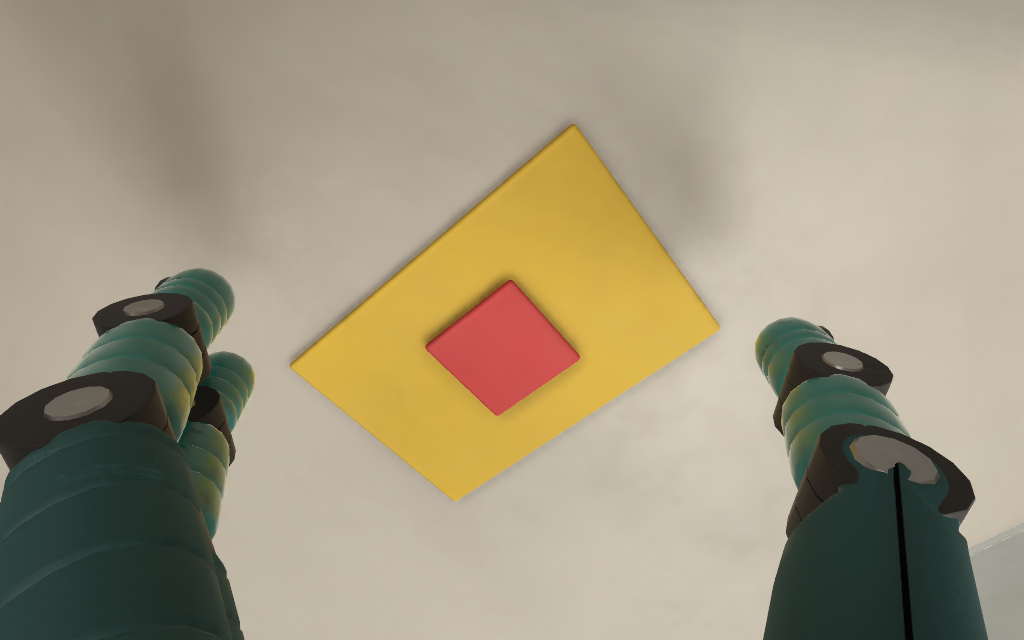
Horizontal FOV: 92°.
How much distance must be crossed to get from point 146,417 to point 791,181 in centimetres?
17.5

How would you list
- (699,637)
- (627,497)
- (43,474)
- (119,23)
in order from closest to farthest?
(43,474), (119,23), (627,497), (699,637)

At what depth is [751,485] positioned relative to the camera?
21.5cm

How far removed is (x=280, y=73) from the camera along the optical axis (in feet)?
0.458

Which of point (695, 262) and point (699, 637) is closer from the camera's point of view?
point (695, 262)

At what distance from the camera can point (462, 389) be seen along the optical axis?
18.5 cm

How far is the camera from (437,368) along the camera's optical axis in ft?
0.593

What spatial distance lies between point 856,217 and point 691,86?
73 mm

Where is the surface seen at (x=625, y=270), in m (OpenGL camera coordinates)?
(0.038, 0.017, -0.165)

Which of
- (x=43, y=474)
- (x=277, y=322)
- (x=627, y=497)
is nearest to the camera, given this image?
(x=43, y=474)

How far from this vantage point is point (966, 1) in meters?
0.136

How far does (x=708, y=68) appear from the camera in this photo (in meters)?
0.142

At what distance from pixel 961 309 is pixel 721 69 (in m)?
0.129

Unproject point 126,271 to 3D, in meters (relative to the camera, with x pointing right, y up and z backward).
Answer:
(-0.129, 0.016, -0.164)

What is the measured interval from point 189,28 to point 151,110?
0.027 metres

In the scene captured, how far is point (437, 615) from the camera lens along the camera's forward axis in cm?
24.9

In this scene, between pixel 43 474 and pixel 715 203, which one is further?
pixel 715 203

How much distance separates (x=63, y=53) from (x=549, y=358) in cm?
16.7

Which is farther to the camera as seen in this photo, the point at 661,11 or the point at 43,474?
the point at 661,11

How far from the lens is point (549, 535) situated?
22.5cm

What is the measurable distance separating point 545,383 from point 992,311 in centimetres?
16.5

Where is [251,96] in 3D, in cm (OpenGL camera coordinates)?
(-7.5, 6.4, -14.2)

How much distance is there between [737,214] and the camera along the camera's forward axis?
161mm
